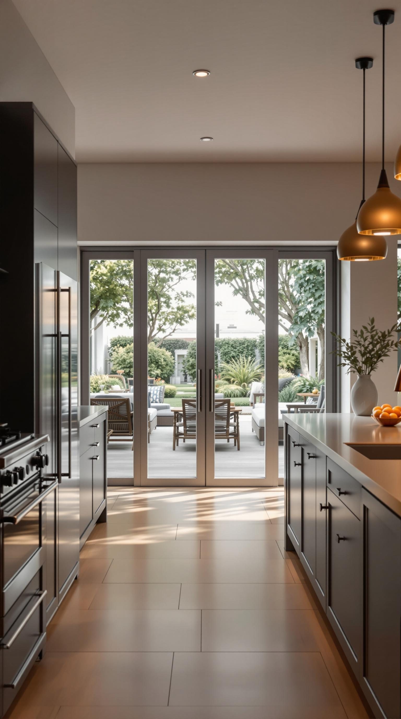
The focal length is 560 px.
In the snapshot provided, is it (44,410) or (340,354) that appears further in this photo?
(340,354)

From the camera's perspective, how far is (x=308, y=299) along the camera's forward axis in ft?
18.9

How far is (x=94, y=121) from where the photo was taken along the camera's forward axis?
441cm

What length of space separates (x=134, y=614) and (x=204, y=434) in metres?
2.90

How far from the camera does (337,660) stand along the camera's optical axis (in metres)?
2.47

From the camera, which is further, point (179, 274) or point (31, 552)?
point (179, 274)

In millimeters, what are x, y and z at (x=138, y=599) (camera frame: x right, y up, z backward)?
(-344, -1327, -3113)

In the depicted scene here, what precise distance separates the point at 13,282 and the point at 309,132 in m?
3.15

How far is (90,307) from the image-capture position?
5.80 metres

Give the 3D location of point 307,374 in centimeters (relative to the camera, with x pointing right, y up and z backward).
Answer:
(109, -16, -575)

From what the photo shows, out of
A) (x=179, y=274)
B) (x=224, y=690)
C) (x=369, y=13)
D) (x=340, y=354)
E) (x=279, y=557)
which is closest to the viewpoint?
(x=224, y=690)

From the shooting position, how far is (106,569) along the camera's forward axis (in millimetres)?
3551

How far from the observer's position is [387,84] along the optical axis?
3828 millimetres

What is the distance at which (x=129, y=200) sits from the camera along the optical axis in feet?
17.8

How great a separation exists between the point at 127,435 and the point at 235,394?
1.18 meters

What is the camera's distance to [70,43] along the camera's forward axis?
3.30 meters

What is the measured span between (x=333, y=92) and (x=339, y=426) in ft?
7.64

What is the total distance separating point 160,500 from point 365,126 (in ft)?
12.0

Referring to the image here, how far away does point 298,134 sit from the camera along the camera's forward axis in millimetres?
4711

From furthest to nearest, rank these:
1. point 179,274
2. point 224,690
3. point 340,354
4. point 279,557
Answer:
point 179,274
point 340,354
point 279,557
point 224,690

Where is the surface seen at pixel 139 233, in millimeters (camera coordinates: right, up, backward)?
(-593, 1217, -5430)

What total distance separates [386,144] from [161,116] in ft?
6.79

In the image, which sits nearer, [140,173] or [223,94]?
[223,94]
